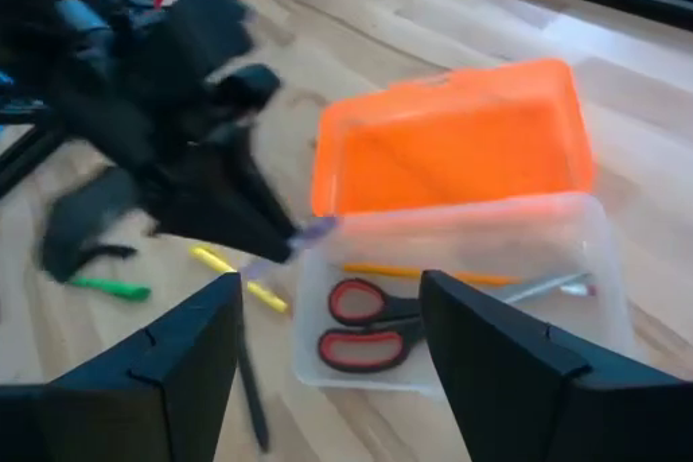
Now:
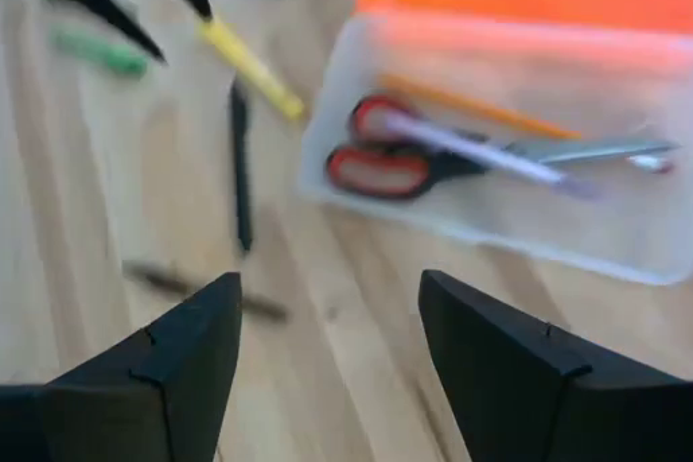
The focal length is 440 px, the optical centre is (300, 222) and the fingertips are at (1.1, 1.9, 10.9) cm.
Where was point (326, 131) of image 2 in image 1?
[310, 320]
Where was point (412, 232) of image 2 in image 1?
[404, 399]
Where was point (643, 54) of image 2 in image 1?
[535, 210]
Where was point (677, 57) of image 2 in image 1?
[560, 206]
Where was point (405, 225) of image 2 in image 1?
[397, 394]
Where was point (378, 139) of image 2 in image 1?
[355, 317]
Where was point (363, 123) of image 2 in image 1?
[340, 306]
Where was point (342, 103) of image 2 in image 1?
[318, 293]
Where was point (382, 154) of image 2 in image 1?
[362, 330]
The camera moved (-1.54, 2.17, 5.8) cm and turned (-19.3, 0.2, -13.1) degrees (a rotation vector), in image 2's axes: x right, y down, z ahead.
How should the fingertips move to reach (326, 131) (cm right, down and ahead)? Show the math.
Match in image 1: (310, 320)
Lens distortion: small
With the camera's turn undone = (310, 320) rotated by (19.3, -0.2, 13.1) degrees = (303, 171)
Parallax in y = 171 - 131 = 40 px
Pixels from centre = 171 - 222 = -51 px
Depth = (focal length × move down - pixels from centre × move ahead) / parallax = (440 × 2.17 - (-51) × 5.8) / 40 = (954.8 - (-295.8)) / 40 = 1250.6 / 40 = 31.3 cm
Right of the camera = (x - centre x) × depth / focal length = (326 - 300) × 31.3 / 440 = 1.8 cm
Down from the camera = (y - centre y) × depth / focal length = (131 - 222) × 31.3 / 440 = -6.5 cm
Offset = (right, down, depth) - fingertips = (1.8, -6.5, 31.3) - (1.1, 1.9, 10.9) = (0.7, -8.4, 20.4) cm
If I closed now, would that point be between the fingertips? no
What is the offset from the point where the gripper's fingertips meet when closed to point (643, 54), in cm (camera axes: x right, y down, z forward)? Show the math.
Match in image 1: (535, 210)
Lens distortion: small
With the camera's turn undone = (535, 210) rotated by (19.3, -0.2, 13.1) degrees = (558, 114)
Parallax in x = 558 - 643 = -85 px
Pixels from centre = 558 - 300 = 258 px
Depth = (focal length × move right - pixels from centre × move ahead) / parallax = (440 × (-1.54) - 258 × 5.8) / (-85) = (-677.6 - 1496.4) / (-85) = -2174 / (-85) = 25.6 cm
Right of the camera ≈ 20.3 cm
Down from the camera ≈ -9.9 cm
Offset = (right, down, depth) - fingertips = (20.3, -9.9, 25.6) - (1.1, 1.9, 10.9) = (19.2, -11.8, 14.7) cm
If I closed now, would that point be between the fingertips? no
